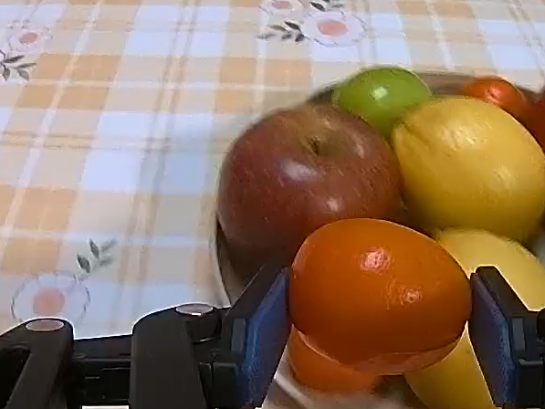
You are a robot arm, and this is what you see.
Prompt: Of the statements the orange @ (377, 293) is nearer or the paler apple @ (306, 165) is nearer, regarding closeness to the lens, which one holds?
Response: the orange is nearer

Prompt: Which of the image's two halves, left or right, should you print if you want the green apple @ (382, 96) in the print?
Response: right

